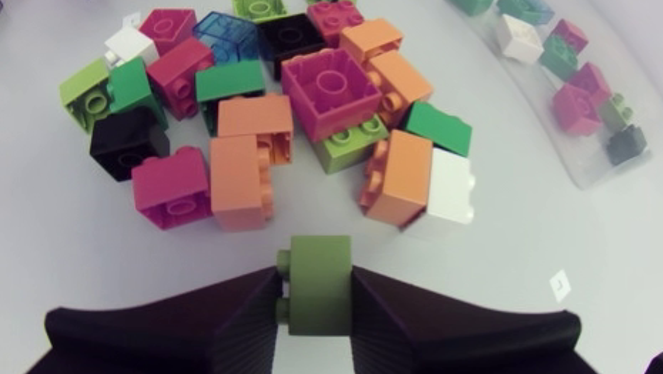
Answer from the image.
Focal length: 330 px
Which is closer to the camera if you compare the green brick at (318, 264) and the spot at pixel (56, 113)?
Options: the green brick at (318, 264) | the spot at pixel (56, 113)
the green brick at (318, 264)
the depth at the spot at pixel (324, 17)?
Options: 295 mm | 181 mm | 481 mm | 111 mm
181 mm
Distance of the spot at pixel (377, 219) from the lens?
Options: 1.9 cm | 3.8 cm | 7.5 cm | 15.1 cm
15.1 cm
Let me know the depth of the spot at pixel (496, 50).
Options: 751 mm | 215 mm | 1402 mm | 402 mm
215 mm
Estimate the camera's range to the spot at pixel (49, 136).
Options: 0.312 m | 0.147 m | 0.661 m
0.147 m
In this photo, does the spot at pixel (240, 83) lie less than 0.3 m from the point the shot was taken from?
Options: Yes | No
Yes
